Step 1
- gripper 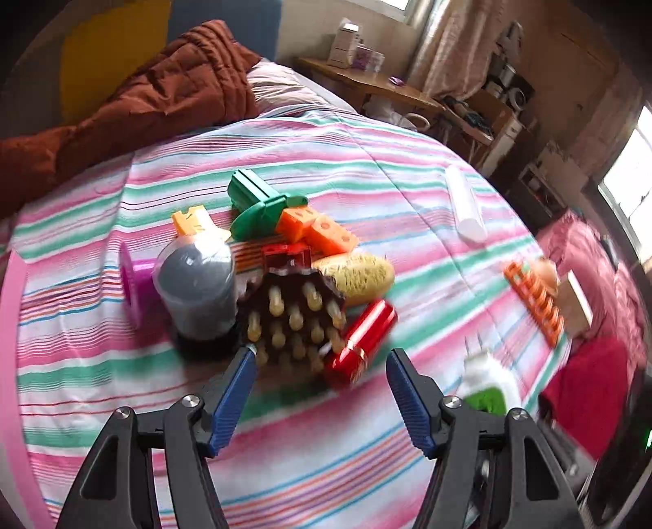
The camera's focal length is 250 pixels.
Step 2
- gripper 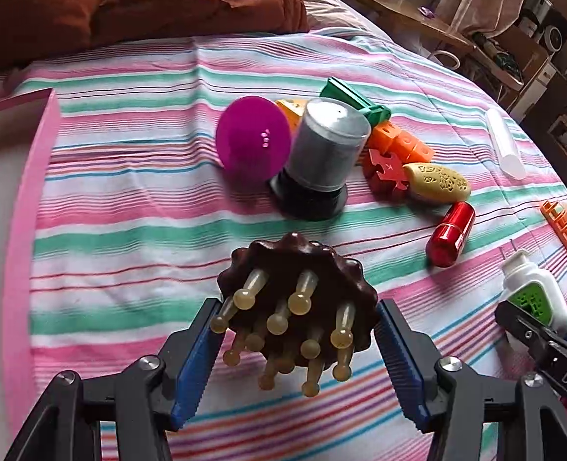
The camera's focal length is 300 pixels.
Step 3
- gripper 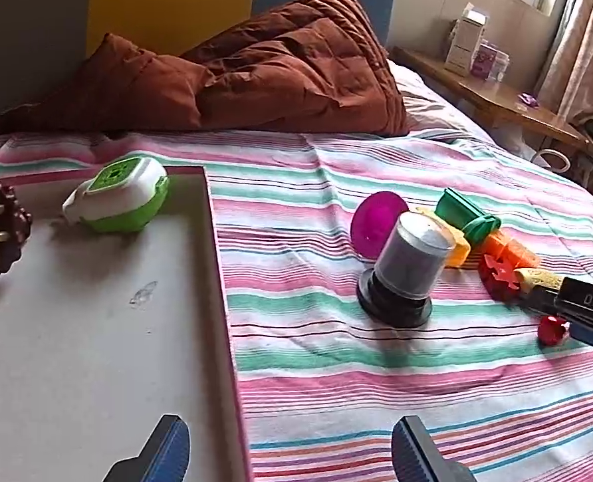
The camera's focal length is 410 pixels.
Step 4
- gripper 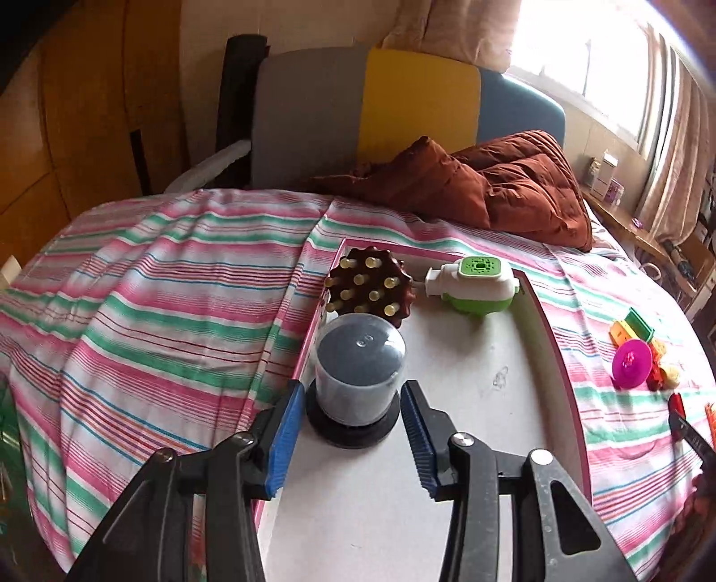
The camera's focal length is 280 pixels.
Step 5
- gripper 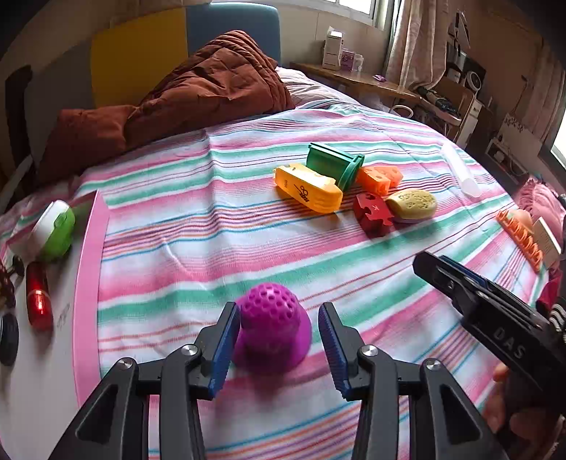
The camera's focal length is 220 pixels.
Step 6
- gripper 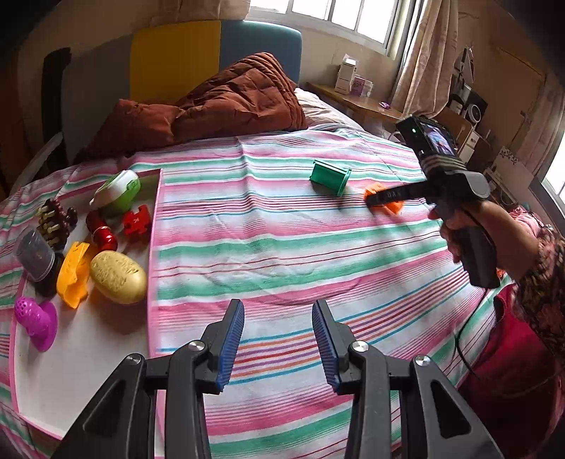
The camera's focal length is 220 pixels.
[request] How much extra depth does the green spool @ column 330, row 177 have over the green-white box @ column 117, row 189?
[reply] approximately 12.9 cm
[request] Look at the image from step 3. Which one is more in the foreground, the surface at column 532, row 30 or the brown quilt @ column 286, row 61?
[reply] the brown quilt @ column 286, row 61
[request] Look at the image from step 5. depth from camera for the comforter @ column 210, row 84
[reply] approximately 31.7 cm
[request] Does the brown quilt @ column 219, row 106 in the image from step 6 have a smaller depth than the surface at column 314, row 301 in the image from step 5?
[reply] no
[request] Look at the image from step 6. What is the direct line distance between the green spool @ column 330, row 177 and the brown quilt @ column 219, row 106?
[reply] approximately 25.6 cm
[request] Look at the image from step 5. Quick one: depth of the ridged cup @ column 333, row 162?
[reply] approximately 22.8 cm
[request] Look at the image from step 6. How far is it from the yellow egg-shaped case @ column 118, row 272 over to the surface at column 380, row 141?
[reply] approximately 66.8 cm
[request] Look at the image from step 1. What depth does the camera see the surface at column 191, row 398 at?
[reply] approximately 7.2 cm
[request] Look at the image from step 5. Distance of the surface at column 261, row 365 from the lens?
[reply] approximately 11.3 cm
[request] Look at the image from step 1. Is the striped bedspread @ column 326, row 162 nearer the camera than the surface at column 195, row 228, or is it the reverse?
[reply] the surface at column 195, row 228
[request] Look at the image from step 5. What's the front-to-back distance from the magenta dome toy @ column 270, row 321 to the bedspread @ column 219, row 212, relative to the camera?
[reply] approximately 9.5 cm
